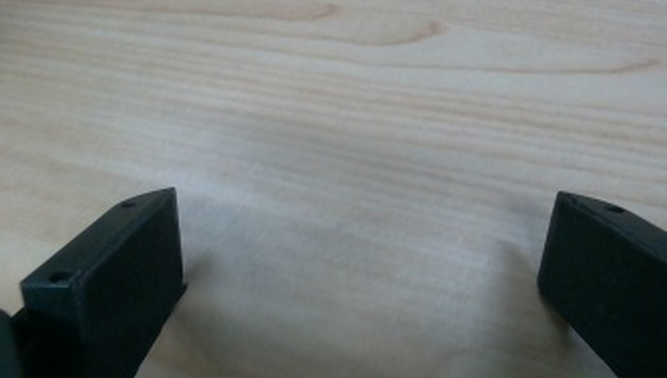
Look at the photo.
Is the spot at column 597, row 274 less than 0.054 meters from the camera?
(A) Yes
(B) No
(B) No
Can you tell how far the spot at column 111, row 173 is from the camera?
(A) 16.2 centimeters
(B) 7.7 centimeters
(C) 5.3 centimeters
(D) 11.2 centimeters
(D) 11.2 centimeters
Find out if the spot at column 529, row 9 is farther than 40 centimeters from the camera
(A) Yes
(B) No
(B) No
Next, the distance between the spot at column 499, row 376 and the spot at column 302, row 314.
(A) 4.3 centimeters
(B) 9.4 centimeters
(A) 4.3 centimeters
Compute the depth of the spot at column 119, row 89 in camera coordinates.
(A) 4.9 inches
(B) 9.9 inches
(A) 4.9 inches
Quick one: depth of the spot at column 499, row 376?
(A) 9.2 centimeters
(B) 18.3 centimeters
(A) 9.2 centimeters
